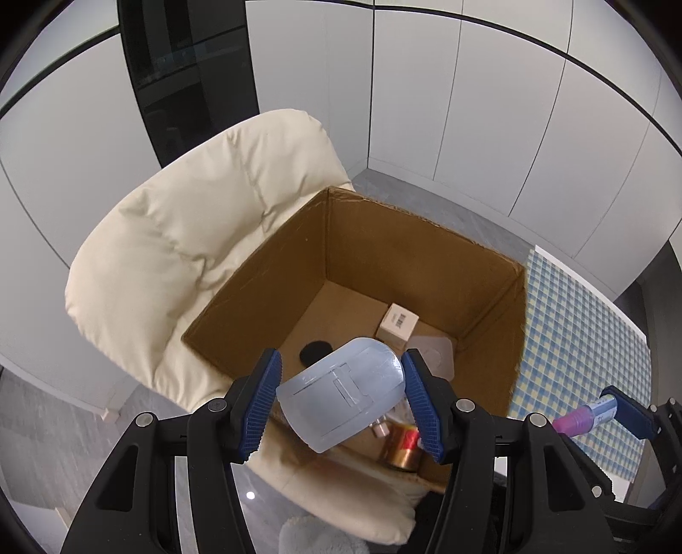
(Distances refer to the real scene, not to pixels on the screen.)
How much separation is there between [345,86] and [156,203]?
1243 millimetres

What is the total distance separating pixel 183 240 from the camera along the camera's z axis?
1.046 ft

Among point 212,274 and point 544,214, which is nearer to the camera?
point 212,274

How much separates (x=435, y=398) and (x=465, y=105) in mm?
1292

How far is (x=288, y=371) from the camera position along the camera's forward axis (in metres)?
0.427

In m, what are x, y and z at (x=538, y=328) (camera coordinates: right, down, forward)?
(0.407, 0.082, 0.421)

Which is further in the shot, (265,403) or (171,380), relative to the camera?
(171,380)

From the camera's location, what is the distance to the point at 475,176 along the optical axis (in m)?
1.126

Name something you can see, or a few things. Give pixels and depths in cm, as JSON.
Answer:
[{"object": "pale translucent container", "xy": [341, 396], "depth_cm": 11.2}, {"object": "small white carton", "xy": [398, 323], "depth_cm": 41.7}, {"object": "cardboard box", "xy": [408, 238], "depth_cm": 32.6}]

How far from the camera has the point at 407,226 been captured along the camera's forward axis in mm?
313

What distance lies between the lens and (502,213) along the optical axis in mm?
1178

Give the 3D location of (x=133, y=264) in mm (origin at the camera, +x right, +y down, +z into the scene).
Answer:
(-266, -32, 261)

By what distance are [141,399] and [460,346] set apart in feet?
3.637

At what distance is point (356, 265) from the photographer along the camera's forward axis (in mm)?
412

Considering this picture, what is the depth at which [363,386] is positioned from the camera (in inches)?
4.47

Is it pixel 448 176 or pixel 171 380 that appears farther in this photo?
pixel 448 176

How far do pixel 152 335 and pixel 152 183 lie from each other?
0.211 meters

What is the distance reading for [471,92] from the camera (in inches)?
31.65
